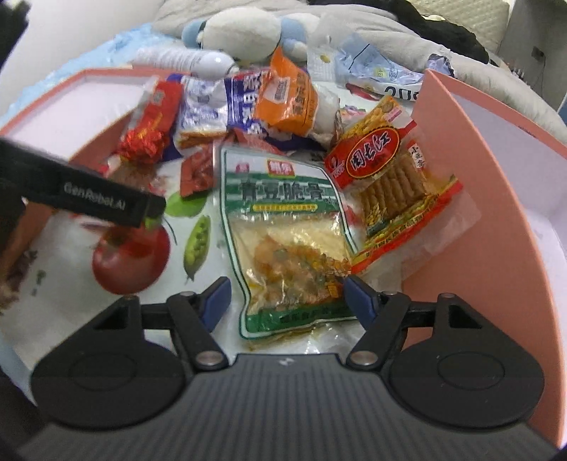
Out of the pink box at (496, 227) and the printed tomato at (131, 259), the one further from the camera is the printed tomato.
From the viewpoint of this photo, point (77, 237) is 6.9 in away.
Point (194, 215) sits 8.2 in from the camera.
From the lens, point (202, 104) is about 9.7 in away.
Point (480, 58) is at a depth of 20.9 in.
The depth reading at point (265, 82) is 9.3 in.
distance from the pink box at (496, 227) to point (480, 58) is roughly 33.0 in
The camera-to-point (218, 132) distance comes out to 9.8 in.
